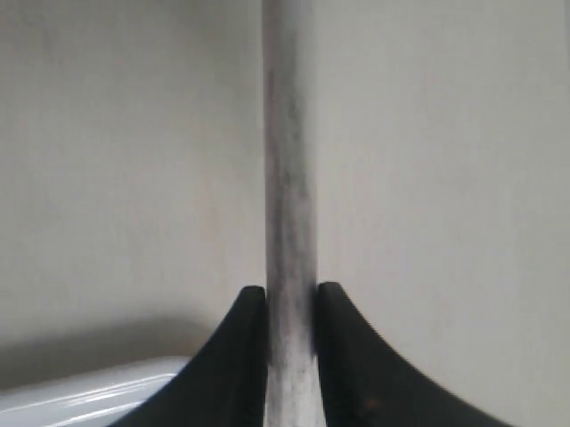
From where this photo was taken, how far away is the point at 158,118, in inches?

6.5 inches

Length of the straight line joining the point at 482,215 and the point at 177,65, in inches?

6.6 inches

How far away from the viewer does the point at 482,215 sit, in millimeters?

230 millimeters

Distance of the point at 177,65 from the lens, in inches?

6.6 inches

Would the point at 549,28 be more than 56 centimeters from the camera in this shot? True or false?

false

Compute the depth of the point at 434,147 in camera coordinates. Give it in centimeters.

21.7 centimeters

